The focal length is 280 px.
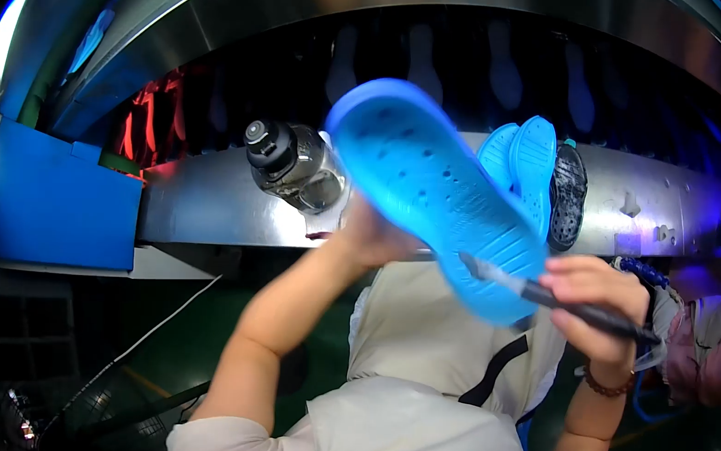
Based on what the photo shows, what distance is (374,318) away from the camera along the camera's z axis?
1.567 feet

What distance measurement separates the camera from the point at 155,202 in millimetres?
684

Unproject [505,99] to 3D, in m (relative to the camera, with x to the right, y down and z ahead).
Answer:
(0.327, -0.295, 0.542)

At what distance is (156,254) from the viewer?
29.19 inches

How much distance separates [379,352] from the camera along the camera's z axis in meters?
0.405

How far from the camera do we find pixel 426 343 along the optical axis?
38.1cm

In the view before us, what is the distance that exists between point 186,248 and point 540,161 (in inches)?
37.80

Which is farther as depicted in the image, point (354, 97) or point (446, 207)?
point (446, 207)

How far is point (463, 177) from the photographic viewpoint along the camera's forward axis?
19.5cm

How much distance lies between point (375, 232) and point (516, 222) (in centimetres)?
13.3

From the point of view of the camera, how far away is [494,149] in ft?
1.545

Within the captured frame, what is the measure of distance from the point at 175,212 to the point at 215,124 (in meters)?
0.278

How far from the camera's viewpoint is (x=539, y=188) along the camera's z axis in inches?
16.78

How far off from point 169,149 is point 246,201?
49.3 centimetres

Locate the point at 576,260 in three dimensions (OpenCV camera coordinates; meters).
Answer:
(0.157, 0.024, 0.161)

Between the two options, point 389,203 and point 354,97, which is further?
point 389,203

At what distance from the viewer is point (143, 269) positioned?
69.7 cm

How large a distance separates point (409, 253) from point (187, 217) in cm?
61.2

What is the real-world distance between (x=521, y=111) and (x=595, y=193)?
27.0 cm

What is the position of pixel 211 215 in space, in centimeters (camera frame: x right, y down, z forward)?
(-36.3, -2.8, 62.2)
